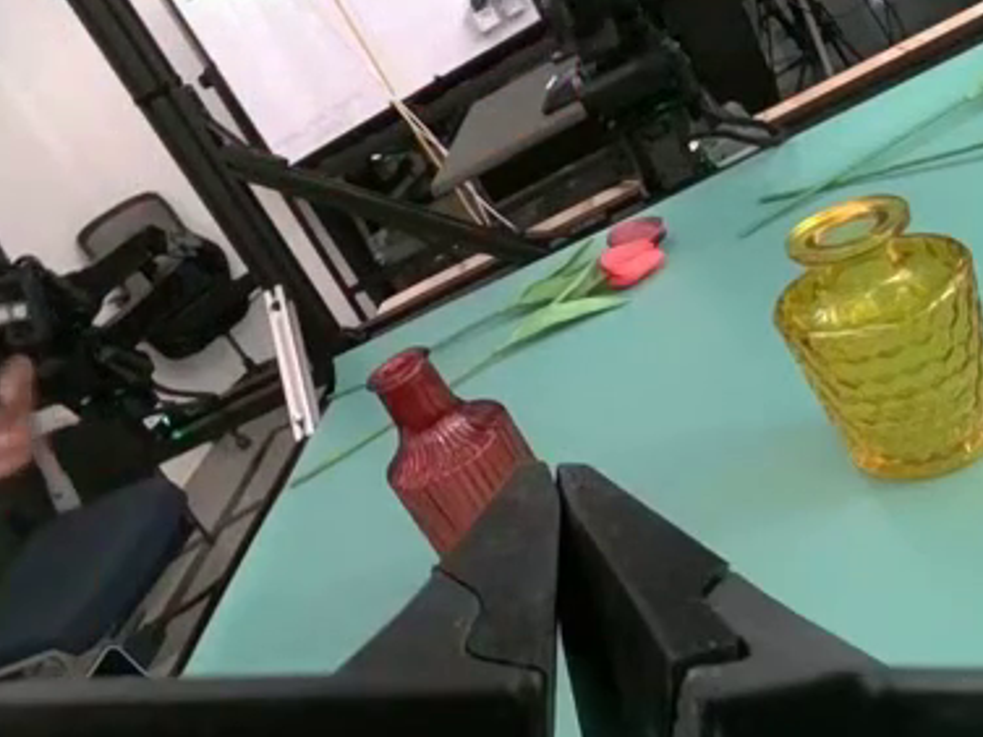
Between the yellow vase at (879, 309) and the image centre, which has the larger pixel x-coordinate, the centre or the object?
Options: the centre | the object
Answer: the object
Which way, left or right in the camera's view, would the red vase at (461, 453) move if kicked on the side turned toward the yellow vase at (879, 309)?
Options: left | right
Answer: left
